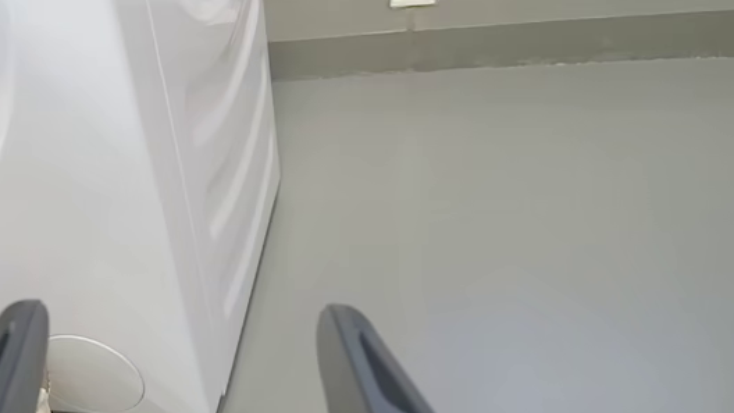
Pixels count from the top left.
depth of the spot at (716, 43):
44.6 in.
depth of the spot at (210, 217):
21.8 in.
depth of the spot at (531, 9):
45.5 in.
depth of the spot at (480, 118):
40.5 in.
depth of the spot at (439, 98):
43.0 in.
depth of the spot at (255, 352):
26.4 in.
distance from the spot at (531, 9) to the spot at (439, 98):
8.1 in.
